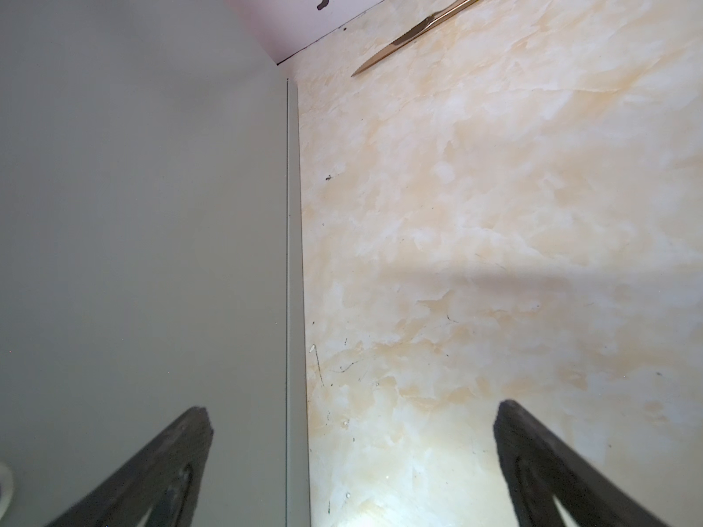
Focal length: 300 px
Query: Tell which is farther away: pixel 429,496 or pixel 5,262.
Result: pixel 429,496
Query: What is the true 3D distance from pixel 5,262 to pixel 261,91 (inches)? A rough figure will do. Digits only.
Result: 13
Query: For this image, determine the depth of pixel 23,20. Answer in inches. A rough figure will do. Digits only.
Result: 6
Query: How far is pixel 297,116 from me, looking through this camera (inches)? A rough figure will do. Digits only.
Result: 17
